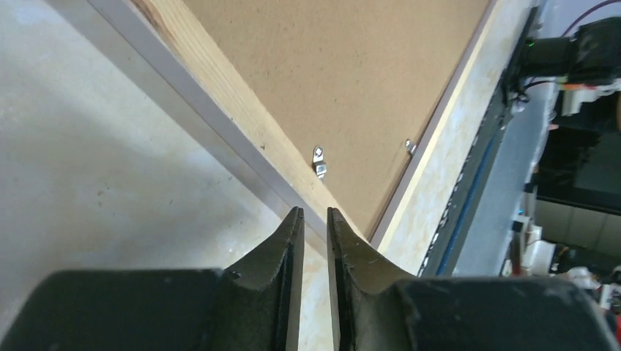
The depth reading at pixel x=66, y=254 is 10.4 cm.
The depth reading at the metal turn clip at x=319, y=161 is 17.9 cm.
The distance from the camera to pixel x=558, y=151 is 400.7 cm.
